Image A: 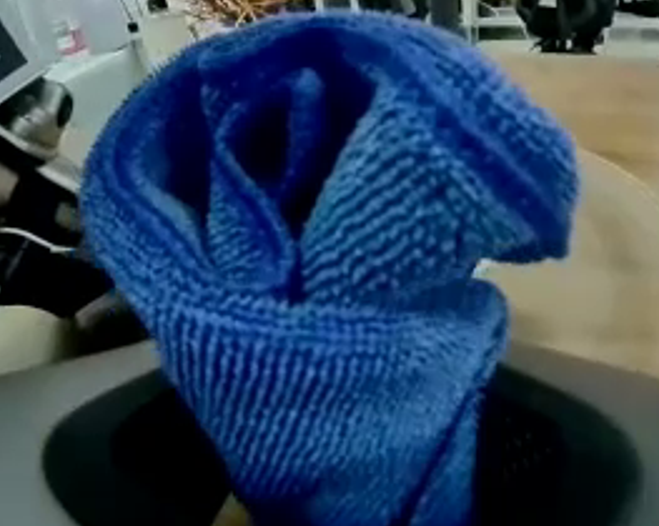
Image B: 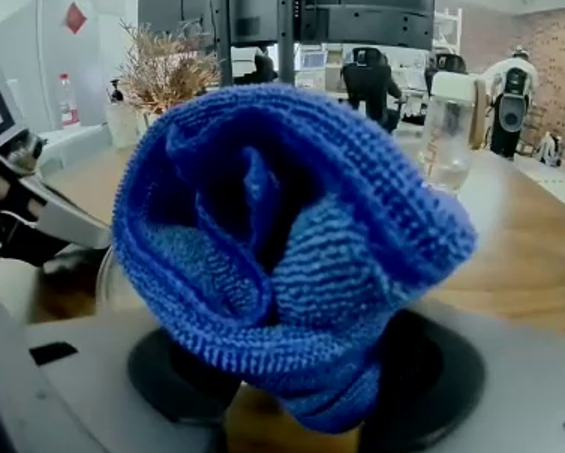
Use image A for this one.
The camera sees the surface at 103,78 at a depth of 78.0 centimetres.
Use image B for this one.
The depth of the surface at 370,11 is 44.4 centimetres.
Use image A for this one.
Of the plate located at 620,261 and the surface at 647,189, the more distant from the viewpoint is the surface at 647,189.
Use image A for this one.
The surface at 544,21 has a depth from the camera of 159.5 centimetres.
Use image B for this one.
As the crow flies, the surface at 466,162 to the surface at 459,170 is 1.4 centimetres.
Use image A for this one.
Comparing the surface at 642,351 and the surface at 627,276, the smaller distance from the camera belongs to the surface at 642,351.
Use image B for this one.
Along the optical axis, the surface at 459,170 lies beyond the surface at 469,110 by 4.7 centimetres.
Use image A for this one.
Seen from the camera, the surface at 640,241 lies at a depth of 17.4 centimetres.
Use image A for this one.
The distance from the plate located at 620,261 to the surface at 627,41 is 284.8 centimetres.
